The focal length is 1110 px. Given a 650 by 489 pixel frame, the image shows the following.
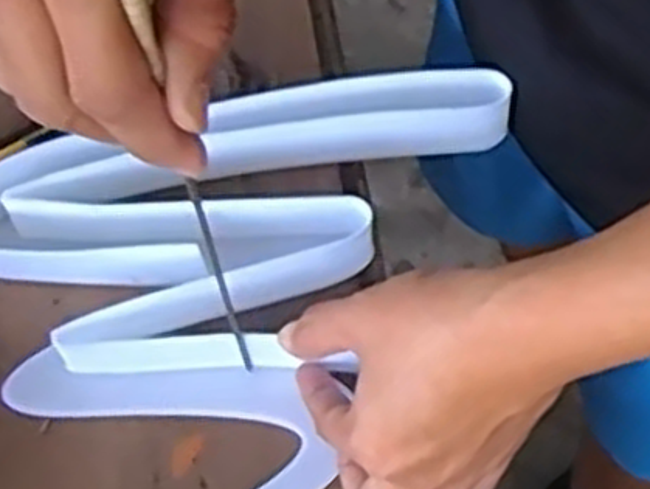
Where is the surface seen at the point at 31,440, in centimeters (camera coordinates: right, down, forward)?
(-13.9, 9.3, 53.7)

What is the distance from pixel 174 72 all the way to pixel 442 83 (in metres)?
0.278

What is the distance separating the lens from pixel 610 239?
1.261ft

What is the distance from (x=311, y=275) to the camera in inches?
21.57

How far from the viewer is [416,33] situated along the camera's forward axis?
1567mm

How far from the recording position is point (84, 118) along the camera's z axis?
1.037ft

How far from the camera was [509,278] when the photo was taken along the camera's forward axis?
0.399 m

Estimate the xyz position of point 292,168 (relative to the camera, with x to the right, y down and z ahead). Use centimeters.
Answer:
(-1.7, -4.0, 59.4)

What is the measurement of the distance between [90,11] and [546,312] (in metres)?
0.189

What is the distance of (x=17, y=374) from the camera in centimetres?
54.8

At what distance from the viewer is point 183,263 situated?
539 mm

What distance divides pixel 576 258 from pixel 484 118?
7.43 inches

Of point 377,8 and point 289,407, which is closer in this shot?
point 289,407

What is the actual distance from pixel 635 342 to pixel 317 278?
8.19 inches

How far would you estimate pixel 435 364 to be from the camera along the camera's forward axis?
41.8cm

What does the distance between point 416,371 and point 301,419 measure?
0.384 ft

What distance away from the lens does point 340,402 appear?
19.28 inches

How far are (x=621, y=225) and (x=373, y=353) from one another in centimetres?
11.2

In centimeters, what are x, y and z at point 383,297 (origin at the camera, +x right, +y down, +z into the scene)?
(2.3, 2.1, 43.8)
